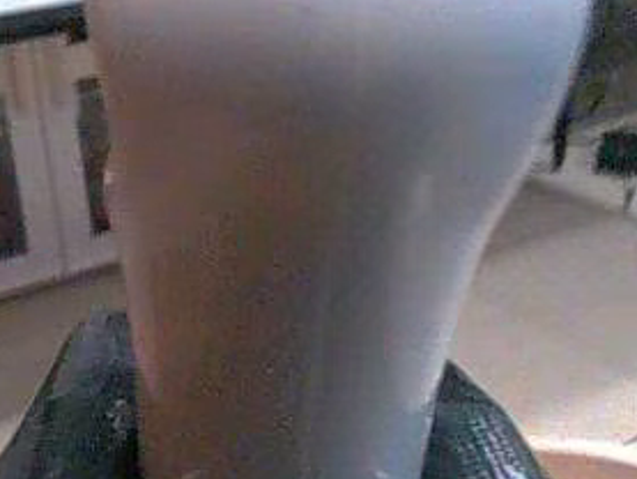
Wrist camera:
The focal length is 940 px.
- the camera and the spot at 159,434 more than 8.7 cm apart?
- no
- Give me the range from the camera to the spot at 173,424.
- roughly 6.0 cm
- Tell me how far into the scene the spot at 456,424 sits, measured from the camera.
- roughly 7.3 cm
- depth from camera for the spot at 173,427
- roughly 6.0 cm
